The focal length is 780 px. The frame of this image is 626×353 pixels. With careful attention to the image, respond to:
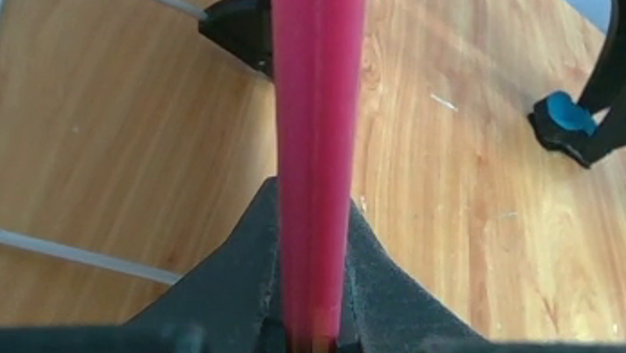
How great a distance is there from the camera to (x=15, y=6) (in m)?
0.333

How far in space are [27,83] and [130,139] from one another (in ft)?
0.158

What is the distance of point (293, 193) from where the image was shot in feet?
0.255

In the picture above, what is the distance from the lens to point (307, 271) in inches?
3.30

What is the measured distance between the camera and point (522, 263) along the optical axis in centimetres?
49.3

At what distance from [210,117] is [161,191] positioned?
58mm

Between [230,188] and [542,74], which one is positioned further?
[542,74]

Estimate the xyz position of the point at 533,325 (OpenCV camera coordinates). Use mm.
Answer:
(128, 86, 462)

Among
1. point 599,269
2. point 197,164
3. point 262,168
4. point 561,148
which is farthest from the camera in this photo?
point 561,148

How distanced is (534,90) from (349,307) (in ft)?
2.042

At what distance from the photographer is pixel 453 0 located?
2.198 feet

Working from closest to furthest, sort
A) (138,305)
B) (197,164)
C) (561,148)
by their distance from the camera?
(138,305) < (197,164) < (561,148)

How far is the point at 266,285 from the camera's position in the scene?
9.4 centimetres

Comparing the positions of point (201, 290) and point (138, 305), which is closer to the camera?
point (201, 290)

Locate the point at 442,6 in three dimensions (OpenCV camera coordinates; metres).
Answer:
(0.109, -0.144, 0.647)

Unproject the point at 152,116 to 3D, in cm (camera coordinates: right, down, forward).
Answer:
(-7.3, -2.8, 35.2)

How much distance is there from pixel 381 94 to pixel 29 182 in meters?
0.262

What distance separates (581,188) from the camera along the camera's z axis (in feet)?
2.036

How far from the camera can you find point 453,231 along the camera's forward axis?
0.465 meters

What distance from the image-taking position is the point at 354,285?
0.094 meters

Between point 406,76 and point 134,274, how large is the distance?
0.290 meters

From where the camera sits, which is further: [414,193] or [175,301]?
[414,193]

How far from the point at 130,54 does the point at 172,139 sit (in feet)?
0.157
